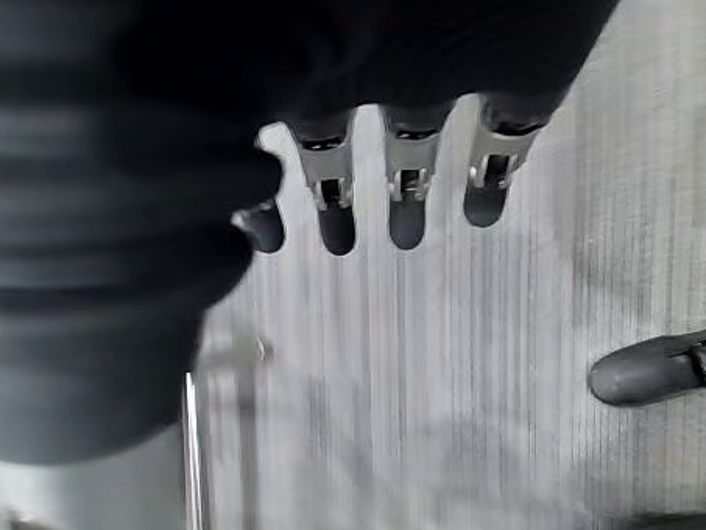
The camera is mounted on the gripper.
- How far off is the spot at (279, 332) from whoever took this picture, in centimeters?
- Estimated at 73.8 centimeters.
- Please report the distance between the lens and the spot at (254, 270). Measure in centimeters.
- Approximately 74.5 centimeters.
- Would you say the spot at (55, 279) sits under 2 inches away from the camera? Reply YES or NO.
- NO
